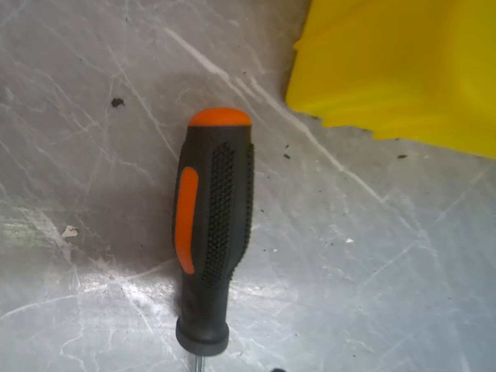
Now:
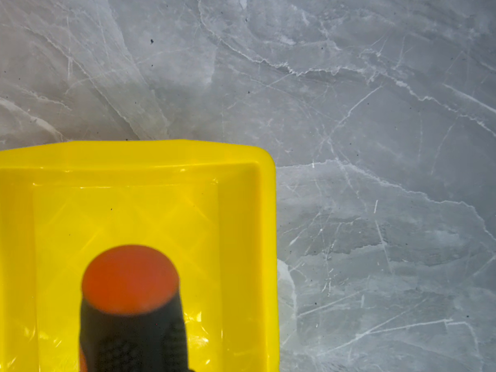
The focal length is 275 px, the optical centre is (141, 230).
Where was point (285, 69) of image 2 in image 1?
out of view
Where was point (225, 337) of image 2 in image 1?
out of view
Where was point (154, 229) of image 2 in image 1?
out of view
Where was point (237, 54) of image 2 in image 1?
out of view
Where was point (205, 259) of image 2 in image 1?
out of view
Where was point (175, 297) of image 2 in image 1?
moved
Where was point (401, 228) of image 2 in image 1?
out of view
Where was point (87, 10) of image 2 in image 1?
out of view
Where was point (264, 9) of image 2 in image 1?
out of view
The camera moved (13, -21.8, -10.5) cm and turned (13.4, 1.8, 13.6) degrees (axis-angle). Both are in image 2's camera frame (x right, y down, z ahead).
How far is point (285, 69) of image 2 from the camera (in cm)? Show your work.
Same point in image 1: out of view, so can't triangulate
Depth ~ 25.1 cm
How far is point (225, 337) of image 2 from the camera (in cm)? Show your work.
Same point in image 1: out of view, so can't triangulate
Depth ~ 23.7 cm
